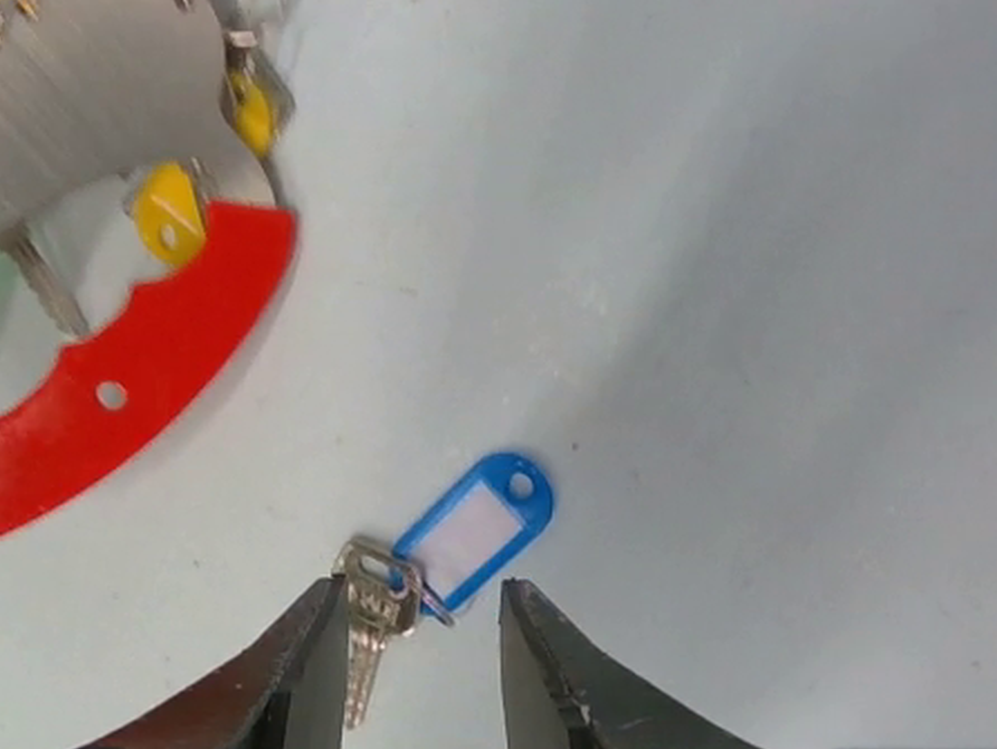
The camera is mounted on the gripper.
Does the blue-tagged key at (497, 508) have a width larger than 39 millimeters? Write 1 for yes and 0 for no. 0
